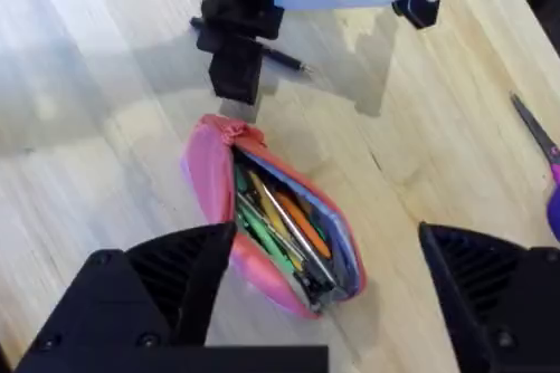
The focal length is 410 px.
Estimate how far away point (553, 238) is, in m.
0.517
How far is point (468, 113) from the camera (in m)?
0.515
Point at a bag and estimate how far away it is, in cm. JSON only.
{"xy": [253, 191], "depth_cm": 40.4}
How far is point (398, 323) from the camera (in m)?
0.455
